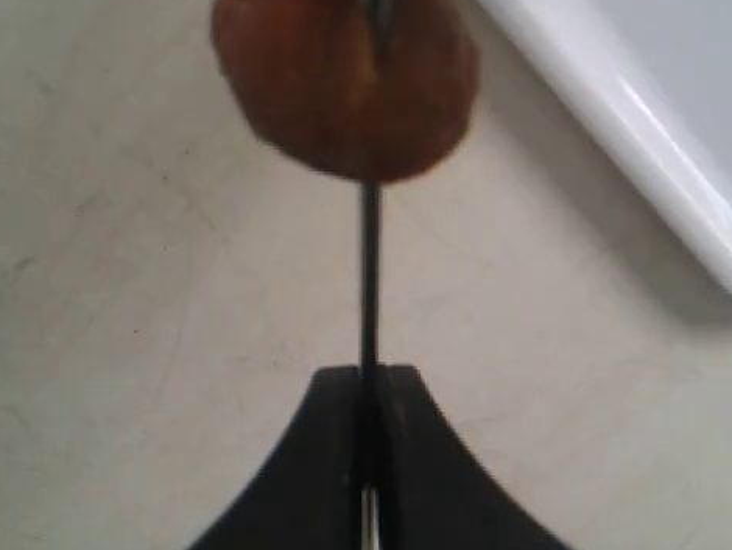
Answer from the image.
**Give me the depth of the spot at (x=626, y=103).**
16.9 centimetres

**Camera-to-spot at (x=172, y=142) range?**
16.1 centimetres

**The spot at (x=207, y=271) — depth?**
17.4 centimetres

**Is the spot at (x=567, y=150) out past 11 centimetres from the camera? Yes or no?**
yes

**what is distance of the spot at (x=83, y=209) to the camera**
16.3 centimetres

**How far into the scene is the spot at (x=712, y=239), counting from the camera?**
18.3 centimetres

